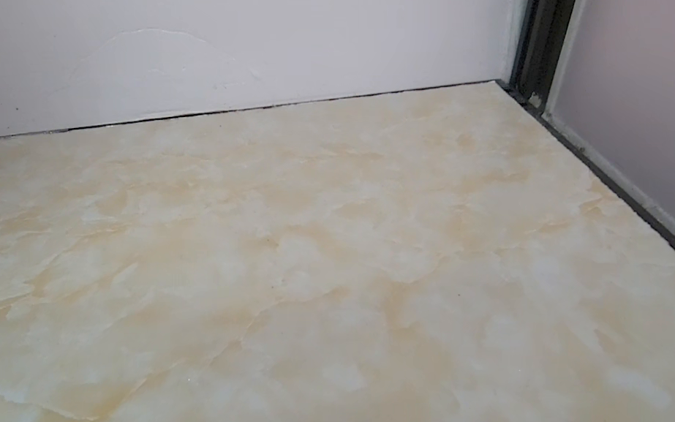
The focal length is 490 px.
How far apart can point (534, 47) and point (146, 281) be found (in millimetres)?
405

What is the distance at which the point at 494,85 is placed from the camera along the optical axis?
1.521ft

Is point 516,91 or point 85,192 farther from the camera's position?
point 516,91

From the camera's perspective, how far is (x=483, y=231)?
0.993ft

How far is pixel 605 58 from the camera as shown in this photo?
0.436m

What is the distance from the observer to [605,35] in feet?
1.428

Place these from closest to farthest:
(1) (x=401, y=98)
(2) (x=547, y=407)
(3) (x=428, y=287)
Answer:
1. (2) (x=547, y=407)
2. (3) (x=428, y=287)
3. (1) (x=401, y=98)

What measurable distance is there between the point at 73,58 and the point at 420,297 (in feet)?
1.178

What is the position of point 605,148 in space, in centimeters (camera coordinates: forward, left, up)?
(44.2, -22.9, 4.8)

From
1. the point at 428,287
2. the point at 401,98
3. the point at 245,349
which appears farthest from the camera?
the point at 401,98

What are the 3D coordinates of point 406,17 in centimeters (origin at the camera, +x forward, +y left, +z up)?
(47.7, -6.2, 16.4)

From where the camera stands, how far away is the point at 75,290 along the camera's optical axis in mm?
263

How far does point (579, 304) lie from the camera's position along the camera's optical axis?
256 mm

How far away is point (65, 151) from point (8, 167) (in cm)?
4.1

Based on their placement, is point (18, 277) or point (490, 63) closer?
point (18, 277)

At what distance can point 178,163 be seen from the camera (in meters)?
0.365

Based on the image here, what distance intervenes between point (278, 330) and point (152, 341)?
63 millimetres

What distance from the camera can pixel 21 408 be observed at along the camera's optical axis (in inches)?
8.09

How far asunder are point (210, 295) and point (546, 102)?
38.9 centimetres

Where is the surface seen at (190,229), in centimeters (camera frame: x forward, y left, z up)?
(30.4, 9.3, -1.2)

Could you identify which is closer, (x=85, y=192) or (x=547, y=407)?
(x=547, y=407)

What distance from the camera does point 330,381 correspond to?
0.718ft

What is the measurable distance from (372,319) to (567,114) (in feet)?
1.106
